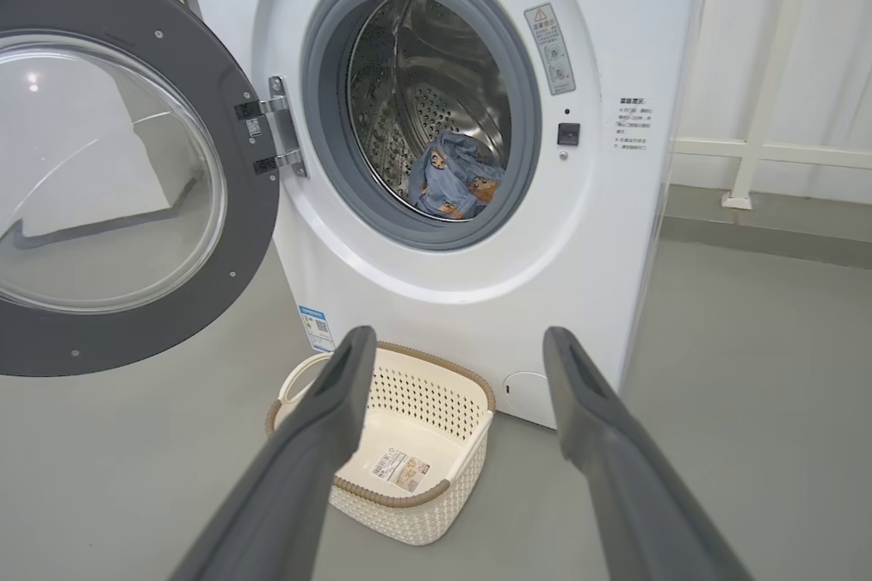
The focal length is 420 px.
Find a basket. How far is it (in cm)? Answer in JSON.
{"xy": [405, 480], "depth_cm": 58.4}
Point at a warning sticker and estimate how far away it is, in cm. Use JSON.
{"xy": [543, 24], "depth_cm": 37.3}
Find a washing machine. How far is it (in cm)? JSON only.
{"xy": [133, 139], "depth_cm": 42.5}
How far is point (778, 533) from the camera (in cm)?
47.0
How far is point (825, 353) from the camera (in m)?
0.700
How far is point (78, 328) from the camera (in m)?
0.448
